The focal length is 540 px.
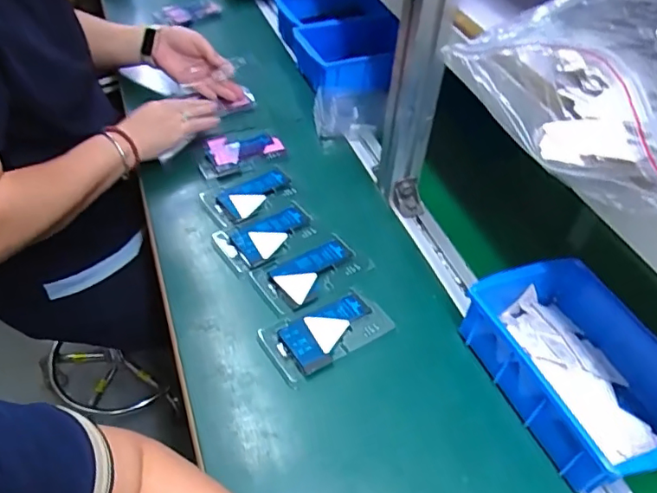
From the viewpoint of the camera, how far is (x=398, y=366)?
523 millimetres

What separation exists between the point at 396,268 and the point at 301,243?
0.113 m

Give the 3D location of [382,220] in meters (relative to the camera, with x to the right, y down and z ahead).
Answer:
(0.066, -0.031, 0.692)

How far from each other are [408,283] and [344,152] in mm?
262

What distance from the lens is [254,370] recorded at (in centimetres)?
52.1

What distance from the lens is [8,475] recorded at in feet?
0.843

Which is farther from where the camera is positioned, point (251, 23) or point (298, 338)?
point (251, 23)

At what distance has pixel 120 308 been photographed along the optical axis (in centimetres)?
77.4

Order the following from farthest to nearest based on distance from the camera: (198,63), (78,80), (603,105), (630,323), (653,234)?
(198,63) > (78,80) > (630,323) > (603,105) > (653,234)

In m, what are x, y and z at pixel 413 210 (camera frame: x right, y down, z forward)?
(0.104, -0.043, 0.689)

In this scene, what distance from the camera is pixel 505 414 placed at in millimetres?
506

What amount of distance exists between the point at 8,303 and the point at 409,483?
2.081 ft

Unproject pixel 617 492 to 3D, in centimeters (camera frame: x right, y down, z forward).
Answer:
(24.4, 20.9, 46.3)

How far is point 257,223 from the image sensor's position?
0.662 metres

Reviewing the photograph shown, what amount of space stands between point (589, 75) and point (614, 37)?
0.036 meters

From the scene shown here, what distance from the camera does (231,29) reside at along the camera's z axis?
1098mm

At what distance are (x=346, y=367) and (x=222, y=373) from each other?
12.2 cm

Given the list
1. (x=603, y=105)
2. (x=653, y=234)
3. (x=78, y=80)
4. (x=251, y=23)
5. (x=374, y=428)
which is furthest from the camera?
(x=251, y=23)

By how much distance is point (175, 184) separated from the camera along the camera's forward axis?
73.8cm

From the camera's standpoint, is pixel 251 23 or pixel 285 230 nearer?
pixel 285 230

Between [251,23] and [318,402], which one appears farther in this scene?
[251,23]

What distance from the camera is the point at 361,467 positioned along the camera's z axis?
455 millimetres

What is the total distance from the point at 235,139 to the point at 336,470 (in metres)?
0.496
